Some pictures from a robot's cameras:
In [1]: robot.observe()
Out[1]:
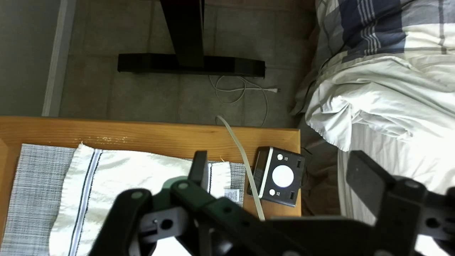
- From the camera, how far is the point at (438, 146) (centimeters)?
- The z-distance from the camera to the point at (438, 146) is 54.5 cm.
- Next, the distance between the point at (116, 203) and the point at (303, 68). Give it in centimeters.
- From the point at (116, 203) to the point at (303, 68) it is 128.2 cm.
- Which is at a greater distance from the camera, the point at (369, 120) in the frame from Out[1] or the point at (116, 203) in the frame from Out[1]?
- Given the point at (369, 120) in the frame from Out[1] and the point at (116, 203) in the frame from Out[1], the farther one from the lens is the point at (369, 120) in the frame from Out[1].
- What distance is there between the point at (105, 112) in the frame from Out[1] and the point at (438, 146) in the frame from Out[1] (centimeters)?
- The distance of the point at (105, 112) in the frame from Out[1] from the point at (438, 146) in the frame from Out[1] is about 119.3 cm.
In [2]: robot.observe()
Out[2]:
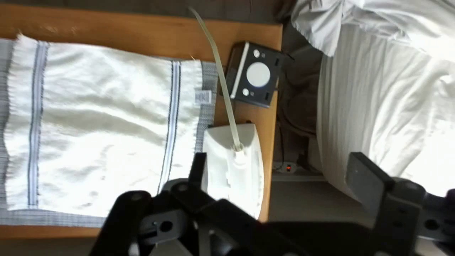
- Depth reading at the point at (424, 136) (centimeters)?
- By my estimate, the point at (424, 136) is 52.7 cm from the camera.
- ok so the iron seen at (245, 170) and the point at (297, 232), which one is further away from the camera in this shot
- Of the iron seen at (245, 170) and the point at (297, 232), the more remote from the camera is the iron seen at (245, 170).
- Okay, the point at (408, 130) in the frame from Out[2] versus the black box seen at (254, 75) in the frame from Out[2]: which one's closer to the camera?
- From the camera's viewpoint, the closer of the point at (408, 130) in the frame from Out[2] and the black box seen at (254, 75) in the frame from Out[2] is the black box seen at (254, 75) in the frame from Out[2].
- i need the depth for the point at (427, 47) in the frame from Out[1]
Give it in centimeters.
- The point at (427, 47) in the frame from Out[1] lies at roughly 59.6 cm from the camera.
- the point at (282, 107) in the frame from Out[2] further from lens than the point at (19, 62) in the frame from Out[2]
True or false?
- True.
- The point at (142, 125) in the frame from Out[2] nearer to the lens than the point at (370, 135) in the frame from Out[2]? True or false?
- True.
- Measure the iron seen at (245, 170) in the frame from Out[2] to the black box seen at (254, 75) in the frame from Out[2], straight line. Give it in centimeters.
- The segment joining the iron seen at (245, 170) in the frame from Out[2] and the black box seen at (254, 75) in the frame from Out[2] has a length of 16.6 cm.
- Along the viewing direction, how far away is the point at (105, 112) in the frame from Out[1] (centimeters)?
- In camera coordinates, the point at (105, 112) in the frame from Out[1] has a depth of 118.7 cm.
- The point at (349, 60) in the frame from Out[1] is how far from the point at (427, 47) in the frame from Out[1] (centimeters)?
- Going straight from the point at (427, 47) in the frame from Out[1] to the point at (349, 60) in the frame from Out[1] covers 16.3 cm.
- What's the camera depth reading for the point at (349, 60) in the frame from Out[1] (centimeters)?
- The depth of the point at (349, 60) in the frame from Out[1] is 69.0 cm.
